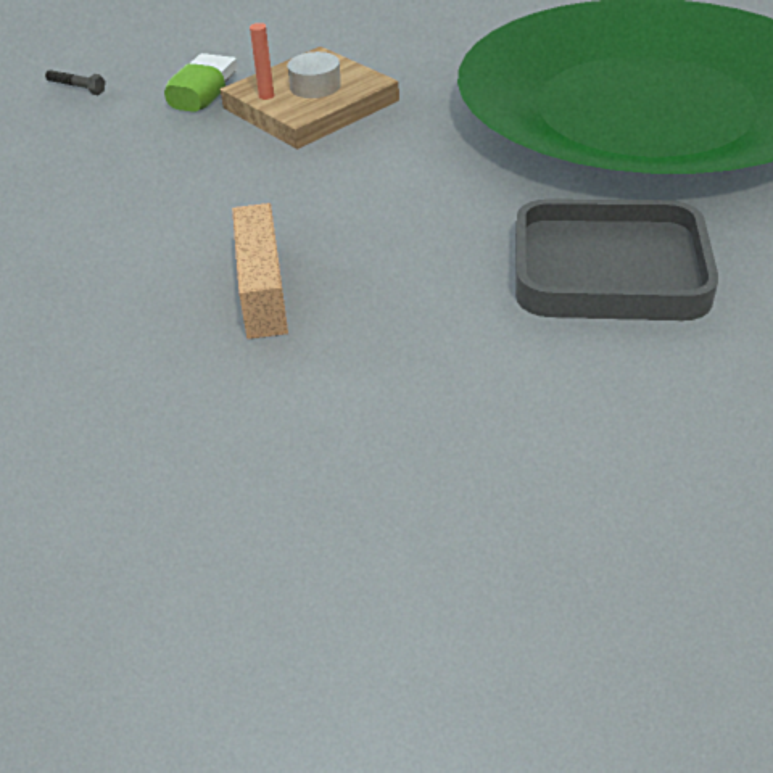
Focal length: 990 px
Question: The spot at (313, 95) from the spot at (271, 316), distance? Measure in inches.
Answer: 6.5

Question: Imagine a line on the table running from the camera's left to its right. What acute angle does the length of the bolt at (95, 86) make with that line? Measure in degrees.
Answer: 26

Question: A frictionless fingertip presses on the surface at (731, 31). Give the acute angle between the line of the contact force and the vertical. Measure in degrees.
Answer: 21

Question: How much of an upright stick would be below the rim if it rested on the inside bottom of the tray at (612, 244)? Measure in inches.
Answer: 0.3

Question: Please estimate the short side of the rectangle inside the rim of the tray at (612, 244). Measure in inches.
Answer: 2.2

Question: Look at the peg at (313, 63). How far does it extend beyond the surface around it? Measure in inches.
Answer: 0.5

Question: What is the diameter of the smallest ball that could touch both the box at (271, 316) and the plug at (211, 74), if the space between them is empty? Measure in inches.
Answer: 4.9

